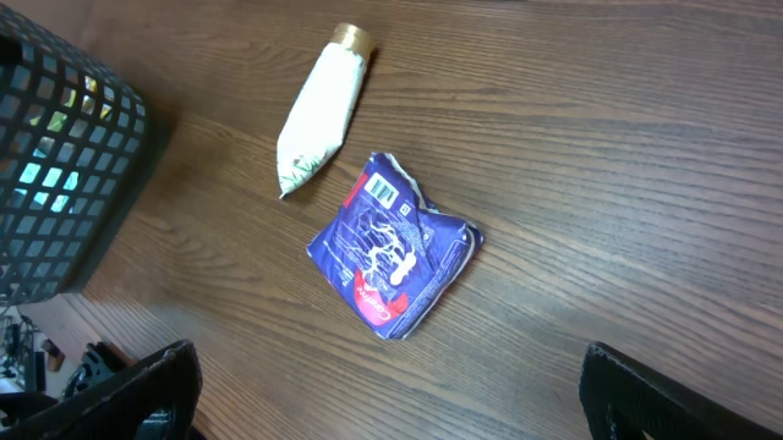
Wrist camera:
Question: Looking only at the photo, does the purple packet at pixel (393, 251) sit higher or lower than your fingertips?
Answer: higher

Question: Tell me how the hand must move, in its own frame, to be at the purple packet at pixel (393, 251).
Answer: 0.3 centimetres to the right / 9.8 centimetres down / 22.9 centimetres forward

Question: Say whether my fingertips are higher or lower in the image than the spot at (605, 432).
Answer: higher

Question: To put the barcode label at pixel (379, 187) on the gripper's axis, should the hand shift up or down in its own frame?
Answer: down

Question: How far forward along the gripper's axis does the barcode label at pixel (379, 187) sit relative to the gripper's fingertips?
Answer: roughly 26.7 centimetres

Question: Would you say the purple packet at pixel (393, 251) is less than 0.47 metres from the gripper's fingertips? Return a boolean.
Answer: true

